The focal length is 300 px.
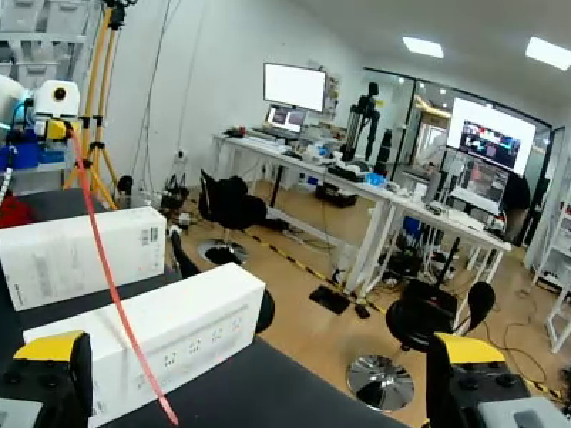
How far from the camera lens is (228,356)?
36.3 cm

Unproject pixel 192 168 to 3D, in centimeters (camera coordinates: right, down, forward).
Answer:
(-100.8, -49.9, 315.1)

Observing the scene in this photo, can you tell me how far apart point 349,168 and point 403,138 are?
3857mm

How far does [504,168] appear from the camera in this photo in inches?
61.95

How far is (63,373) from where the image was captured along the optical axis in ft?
0.186

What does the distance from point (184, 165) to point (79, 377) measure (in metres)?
3.192

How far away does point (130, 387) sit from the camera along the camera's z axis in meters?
0.232

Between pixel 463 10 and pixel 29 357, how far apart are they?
139.87 inches

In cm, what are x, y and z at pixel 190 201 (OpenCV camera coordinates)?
(-96.0, -12.8, 292.4)

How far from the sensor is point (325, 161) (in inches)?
77.02

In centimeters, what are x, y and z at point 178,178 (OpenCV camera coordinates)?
(-112.9, -37.8, 303.3)

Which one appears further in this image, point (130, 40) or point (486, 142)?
point (130, 40)

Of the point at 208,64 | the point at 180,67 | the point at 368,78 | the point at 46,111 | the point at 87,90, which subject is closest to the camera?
the point at 46,111

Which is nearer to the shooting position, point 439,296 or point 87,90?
point 87,90

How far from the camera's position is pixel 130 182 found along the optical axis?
6.481 ft

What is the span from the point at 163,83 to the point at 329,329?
2496 millimetres

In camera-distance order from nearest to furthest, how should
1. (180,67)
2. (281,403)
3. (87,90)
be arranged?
(281,403) → (87,90) → (180,67)

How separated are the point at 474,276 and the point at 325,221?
1.851m

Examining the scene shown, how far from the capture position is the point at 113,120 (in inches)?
86.63

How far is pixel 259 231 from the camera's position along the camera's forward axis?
2.657 metres

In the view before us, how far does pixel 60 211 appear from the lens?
581mm

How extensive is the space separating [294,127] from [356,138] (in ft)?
5.453

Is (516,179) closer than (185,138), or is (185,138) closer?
(516,179)
